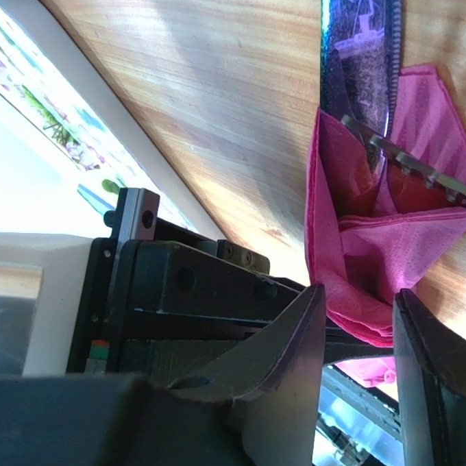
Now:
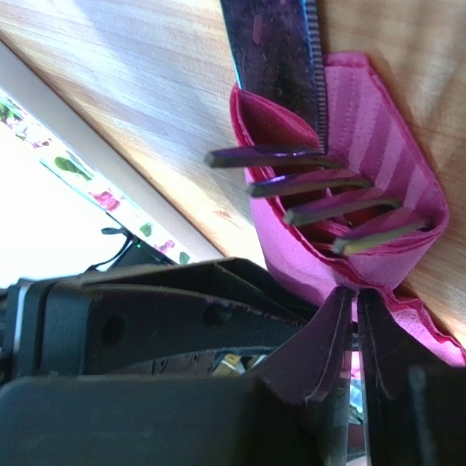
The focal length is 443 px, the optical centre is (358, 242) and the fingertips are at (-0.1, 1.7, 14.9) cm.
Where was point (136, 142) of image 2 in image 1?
[205, 166]
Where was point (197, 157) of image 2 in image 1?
[268, 179]
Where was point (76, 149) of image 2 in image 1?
[143, 168]
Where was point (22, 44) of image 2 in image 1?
[125, 80]
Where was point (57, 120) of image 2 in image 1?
[132, 143]
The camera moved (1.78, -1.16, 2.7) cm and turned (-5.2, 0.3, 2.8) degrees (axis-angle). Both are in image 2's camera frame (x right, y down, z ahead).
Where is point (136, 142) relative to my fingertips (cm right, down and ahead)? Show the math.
In image 1: (205, 166)
Lens distortion: small
With the camera's turn undone = (205, 166) rotated by (5.2, -0.3, -2.8) degrees = (195, 132)
Shift in x = 195 - 136 = 59 px
Pixels from centre = 195 - 358 = -163 px
Depth = (focal length * move right - pixels from centre * move ahead) / shift = (443 * 1.78 - (-163) * 2.7) / 59 = (788.54 - (-440.1)) / 59 = 1228.64 / 59 = 20.8 cm
Right of the camera ≈ -10.6 cm
Down from the camera ≈ -4.7 cm
Offset = (right, down, depth) - fingertips = (-10.6, -4.7, 20.8) - (-0.1, 1.7, 14.9) = (-10.5, -6.4, 5.9) cm
If I closed now, would that point be between the fingertips? no
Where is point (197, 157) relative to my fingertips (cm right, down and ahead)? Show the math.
In image 1: (268, 179)
Lens distortion: small
With the camera's turn undone = (268, 179) rotated by (5.2, -0.3, -2.8) degrees = (260, 142)
Shift in x = 260 - 197 = 63 px
Pixels from centre = 260 - 358 = -98 px
Depth = (focal length * move right - pixels from centre * move ahead) / shift = (443 * 1.78 - (-98) * 2.7) / 63 = (788.54 - (-264.6)) / 63 = 1053.14 / 63 = 16.7 cm
Right of the camera = (x - centre x) * depth / focal length = (197 - 358) * 16.7 / 443 = -6.1 cm
Down from the camera = (y - centre y) * depth / focal length = (157 - 242) * 16.7 / 443 = -3.2 cm
Offset = (right, down, depth) - fingertips = (-6.1, -3.2, 16.7) - (-0.1, 1.7, 14.9) = (-6.0, -4.9, 1.8) cm
If I closed now, would that point be between the fingertips? no
